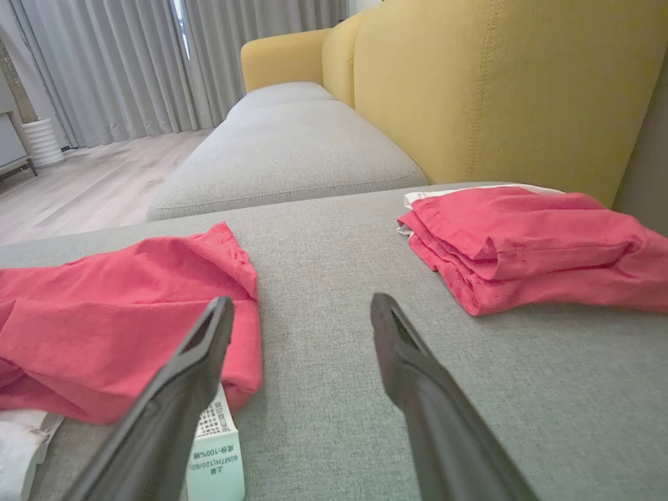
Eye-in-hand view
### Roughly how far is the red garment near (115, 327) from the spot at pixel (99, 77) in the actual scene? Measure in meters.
3.969 m

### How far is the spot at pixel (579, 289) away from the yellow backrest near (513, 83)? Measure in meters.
0.421 m

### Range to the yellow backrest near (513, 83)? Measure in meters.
0.533 m

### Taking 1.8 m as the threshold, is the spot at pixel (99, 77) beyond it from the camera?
yep

